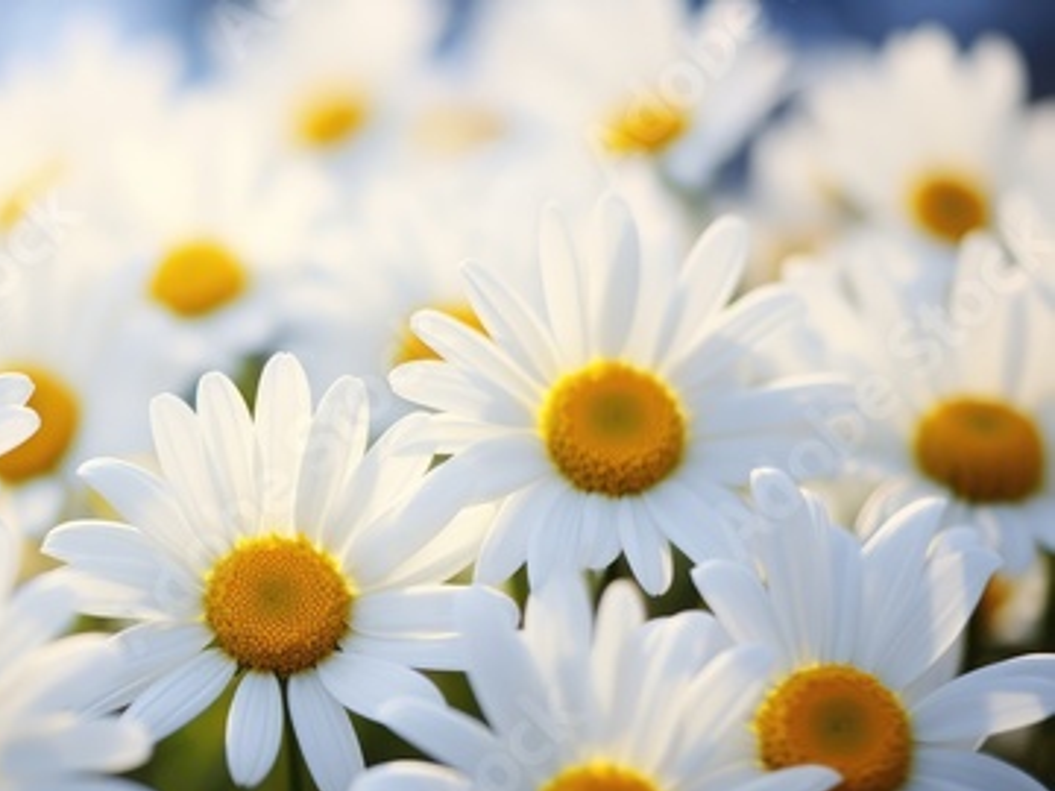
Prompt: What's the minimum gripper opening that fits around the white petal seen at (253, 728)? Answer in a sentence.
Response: The width across the white petal seen at (253, 728) works out to 0.5 cm.

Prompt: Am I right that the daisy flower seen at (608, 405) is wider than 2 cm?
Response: yes

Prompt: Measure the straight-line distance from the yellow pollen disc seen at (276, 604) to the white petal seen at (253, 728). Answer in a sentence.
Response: The estimated distance from the white petal seen at (253, 728) to the yellow pollen disc seen at (276, 604) is 1.4 cm.

